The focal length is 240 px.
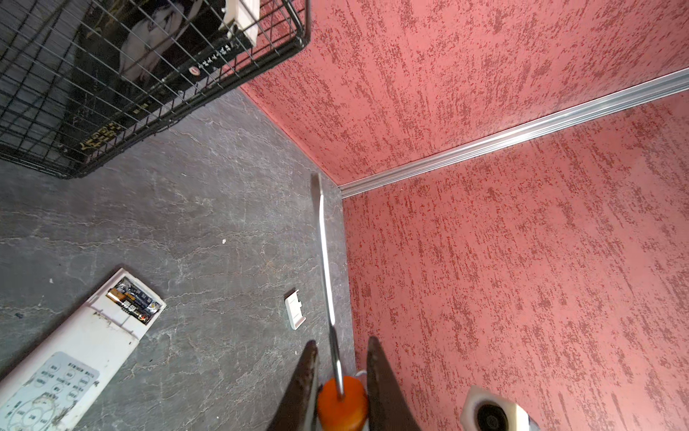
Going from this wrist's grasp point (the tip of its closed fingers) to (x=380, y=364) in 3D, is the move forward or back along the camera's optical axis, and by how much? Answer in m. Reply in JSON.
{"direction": "back", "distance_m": 0.024}

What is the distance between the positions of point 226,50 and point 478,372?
29.35 inches

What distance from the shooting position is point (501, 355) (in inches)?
22.71

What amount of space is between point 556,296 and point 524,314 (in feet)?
0.27

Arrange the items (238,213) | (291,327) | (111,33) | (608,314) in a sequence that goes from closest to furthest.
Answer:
(111,33) < (238,213) < (291,327) < (608,314)

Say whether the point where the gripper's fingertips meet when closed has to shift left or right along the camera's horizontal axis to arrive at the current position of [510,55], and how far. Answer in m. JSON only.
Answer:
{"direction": "right", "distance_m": 0.334}

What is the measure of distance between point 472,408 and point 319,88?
1.721ft

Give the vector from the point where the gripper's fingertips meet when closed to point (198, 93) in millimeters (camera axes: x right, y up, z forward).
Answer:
(-88, 121, 57)

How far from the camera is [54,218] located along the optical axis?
20.2cm

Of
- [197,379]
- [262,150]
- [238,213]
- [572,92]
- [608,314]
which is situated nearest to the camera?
[197,379]

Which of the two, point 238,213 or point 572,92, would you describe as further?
point 572,92

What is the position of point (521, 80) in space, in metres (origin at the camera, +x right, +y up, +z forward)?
(0.399, 0.277, 0.537)

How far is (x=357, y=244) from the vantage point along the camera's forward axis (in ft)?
2.69

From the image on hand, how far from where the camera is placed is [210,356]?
0.969 feet

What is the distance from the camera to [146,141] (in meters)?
0.28

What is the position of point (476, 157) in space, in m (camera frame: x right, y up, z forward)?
(0.412, 0.161, 0.738)

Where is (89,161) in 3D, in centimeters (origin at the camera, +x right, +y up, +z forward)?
(-22.3, 4.4, 21.4)

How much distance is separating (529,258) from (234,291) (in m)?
0.68

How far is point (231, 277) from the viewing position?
350mm

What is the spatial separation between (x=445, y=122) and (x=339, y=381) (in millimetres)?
688

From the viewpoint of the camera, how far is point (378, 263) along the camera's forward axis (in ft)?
2.52

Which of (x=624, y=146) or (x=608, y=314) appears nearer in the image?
(x=608, y=314)

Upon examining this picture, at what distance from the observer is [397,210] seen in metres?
0.80

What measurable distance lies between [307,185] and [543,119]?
66.5 cm

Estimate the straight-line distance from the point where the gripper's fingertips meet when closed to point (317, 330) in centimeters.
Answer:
46.3

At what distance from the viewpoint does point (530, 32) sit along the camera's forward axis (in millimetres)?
441
